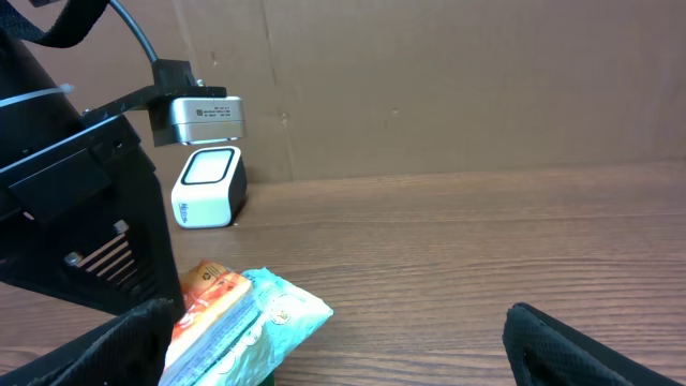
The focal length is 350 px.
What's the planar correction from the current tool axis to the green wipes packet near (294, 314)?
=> Left by 2.7cm and down by 7.6cm.
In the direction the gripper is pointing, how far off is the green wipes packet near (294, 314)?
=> ~8.1cm.
